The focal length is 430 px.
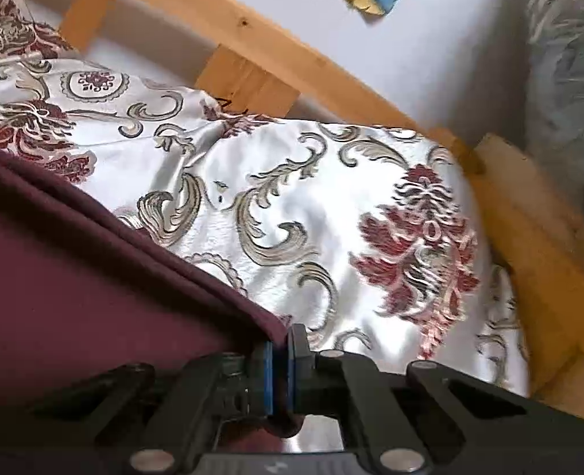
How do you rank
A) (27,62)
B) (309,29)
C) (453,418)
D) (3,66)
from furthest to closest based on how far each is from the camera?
(309,29), (27,62), (3,66), (453,418)

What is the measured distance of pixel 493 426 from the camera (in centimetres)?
6.3

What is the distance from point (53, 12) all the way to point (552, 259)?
65.4 cm

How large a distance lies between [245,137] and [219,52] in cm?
13.7

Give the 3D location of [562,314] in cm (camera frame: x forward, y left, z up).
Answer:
(36.0, -27.1, -7.7)

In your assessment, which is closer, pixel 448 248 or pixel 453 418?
pixel 453 418

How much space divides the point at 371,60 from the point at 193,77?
0.830 ft

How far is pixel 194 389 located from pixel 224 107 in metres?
0.474

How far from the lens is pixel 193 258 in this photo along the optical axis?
0.979ft

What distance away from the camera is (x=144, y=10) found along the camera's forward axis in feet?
1.452

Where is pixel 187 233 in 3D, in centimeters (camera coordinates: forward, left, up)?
(30.7, 7.7, 0.3)

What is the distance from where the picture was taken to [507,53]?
1.905 ft

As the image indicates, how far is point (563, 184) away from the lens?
400 mm

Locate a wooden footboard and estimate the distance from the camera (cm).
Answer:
(561, 248), 40.4 cm

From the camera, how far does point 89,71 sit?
0.404 m

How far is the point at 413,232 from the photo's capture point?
378 mm

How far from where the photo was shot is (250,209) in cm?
35.7

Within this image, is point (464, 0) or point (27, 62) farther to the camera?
point (464, 0)
